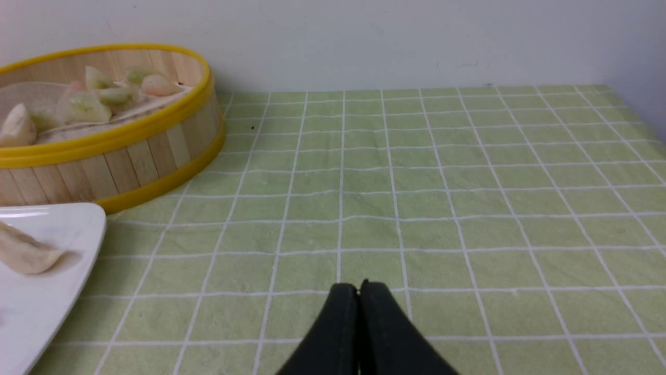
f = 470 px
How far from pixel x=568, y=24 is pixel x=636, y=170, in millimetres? Measured point to point, pixel x=636, y=170 and pixel x=568, y=24 are 214mm apart.
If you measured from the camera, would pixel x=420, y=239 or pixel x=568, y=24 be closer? Of the two, pixel x=420, y=239 and pixel x=568, y=24, the one nearest the camera is pixel x=420, y=239.
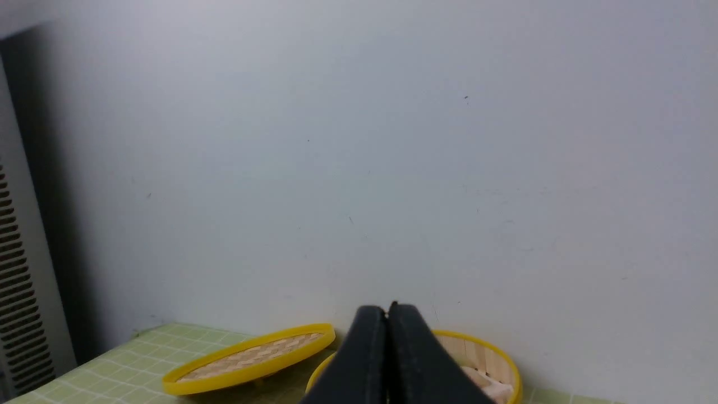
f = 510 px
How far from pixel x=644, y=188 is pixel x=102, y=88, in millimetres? Measured point to point, pixel x=102, y=88 and pixel x=644, y=188 are 991mm apart.
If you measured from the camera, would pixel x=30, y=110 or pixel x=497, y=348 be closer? Of the two, pixel x=30, y=110 and pixel x=497, y=348, the one nearest the camera is pixel x=497, y=348.
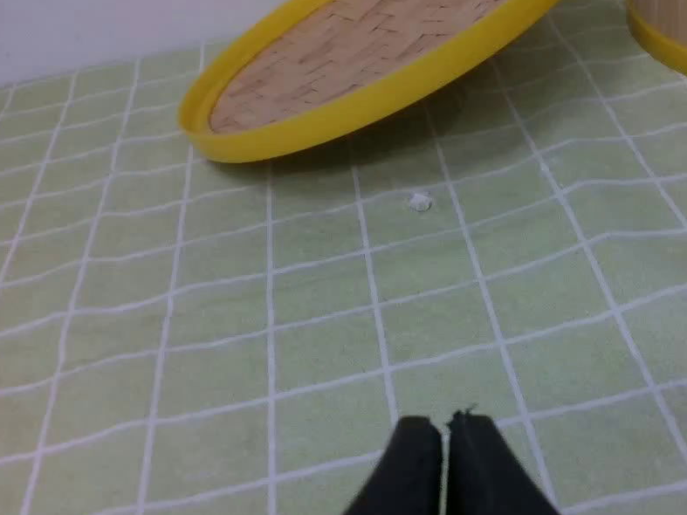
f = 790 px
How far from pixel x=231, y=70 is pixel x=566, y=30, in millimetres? Measured point to point, pixel x=566, y=30 and pixel x=231, y=70 are 216mm apart.
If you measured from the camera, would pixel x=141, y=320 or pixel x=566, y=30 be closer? Of the two, pixel x=141, y=320 and pixel x=566, y=30, the one nearest the camera is pixel x=141, y=320.
